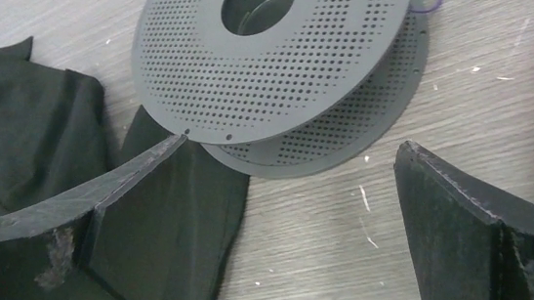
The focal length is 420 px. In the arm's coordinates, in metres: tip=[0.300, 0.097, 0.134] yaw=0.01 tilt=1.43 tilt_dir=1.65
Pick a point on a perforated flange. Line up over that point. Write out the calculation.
Perforated flange: at (242, 69)
Going straight down, the gripper lands at: (387, 228)
Offset right in the image ≈ -0.057 m
Offset up in the image ≈ 0.082 m
Image right, in the arm's axes = (cos(yaw), sin(yaw)) = (cos(0.01), sin(0.01)) = (1.000, 0.010)
Image up, in the arm's axes = (-sin(yaw), cos(yaw)) = (-0.010, 1.000)
Move = offset right * image right + offset up * image up = -0.057 * (1.000, 0.010) + 0.082 * (-0.010, 1.000) = (-0.058, 0.081) m
New position = tip + move = (0.300, 0.097) + (-0.058, 0.081) = (0.242, 0.178) m
Distance to move = sqrt((-0.058)^2 + 0.081^2) = 0.100 m
Lined up already (within 0.02 m)? 0.100 >= 0.02, so no
